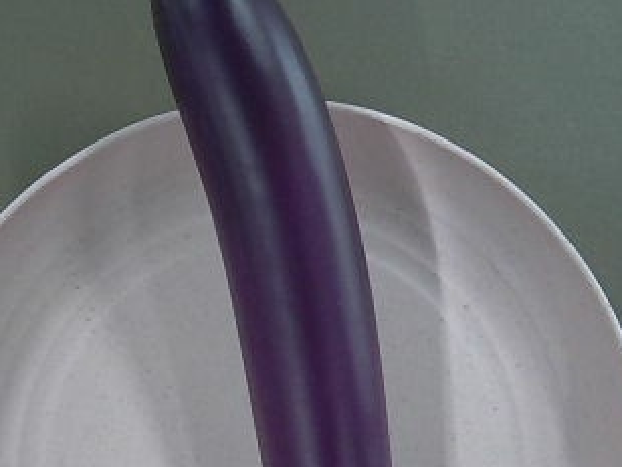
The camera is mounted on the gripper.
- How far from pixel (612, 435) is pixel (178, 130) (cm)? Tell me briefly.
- Roughly 16.7 cm.
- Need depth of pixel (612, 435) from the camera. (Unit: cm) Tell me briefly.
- The camera is 29.7 cm from pixel (612, 435).
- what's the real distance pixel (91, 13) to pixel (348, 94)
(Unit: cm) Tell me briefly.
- The distance is about 9.3 cm.
